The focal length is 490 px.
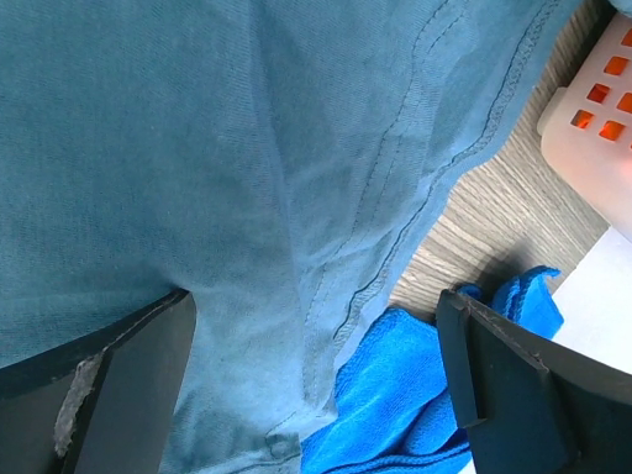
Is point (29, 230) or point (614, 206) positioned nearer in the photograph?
point (29, 230)

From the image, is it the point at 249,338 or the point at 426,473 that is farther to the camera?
the point at 426,473

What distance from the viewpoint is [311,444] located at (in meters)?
0.241

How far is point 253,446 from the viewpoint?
184mm

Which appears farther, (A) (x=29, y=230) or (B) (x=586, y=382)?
(A) (x=29, y=230)

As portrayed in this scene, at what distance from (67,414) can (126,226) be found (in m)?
0.054

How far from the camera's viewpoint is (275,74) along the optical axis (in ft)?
0.422

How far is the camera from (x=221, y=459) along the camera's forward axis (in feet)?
0.577

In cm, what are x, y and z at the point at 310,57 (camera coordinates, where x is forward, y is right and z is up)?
(13.2, -0.1, 4.9)

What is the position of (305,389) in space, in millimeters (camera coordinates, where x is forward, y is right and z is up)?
(187, -4, -59)

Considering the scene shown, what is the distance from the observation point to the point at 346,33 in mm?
134

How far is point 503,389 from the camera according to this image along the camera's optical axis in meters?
0.100

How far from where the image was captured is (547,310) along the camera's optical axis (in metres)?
0.294

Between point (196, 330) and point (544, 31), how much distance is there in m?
0.157

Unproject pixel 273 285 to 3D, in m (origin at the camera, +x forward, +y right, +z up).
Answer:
(0.151, -0.013, -0.015)

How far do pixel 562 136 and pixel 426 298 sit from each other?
0.093 meters

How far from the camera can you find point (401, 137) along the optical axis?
163 millimetres

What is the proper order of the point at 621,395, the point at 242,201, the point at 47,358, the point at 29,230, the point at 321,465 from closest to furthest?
the point at 621,395 → the point at 47,358 → the point at 29,230 → the point at 242,201 → the point at 321,465

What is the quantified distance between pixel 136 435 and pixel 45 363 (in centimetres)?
3.2

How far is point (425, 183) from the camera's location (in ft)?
0.600

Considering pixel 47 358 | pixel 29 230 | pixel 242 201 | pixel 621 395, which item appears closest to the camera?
pixel 621 395

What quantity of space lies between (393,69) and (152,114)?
0.244 ft

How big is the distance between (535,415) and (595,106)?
0.469 feet
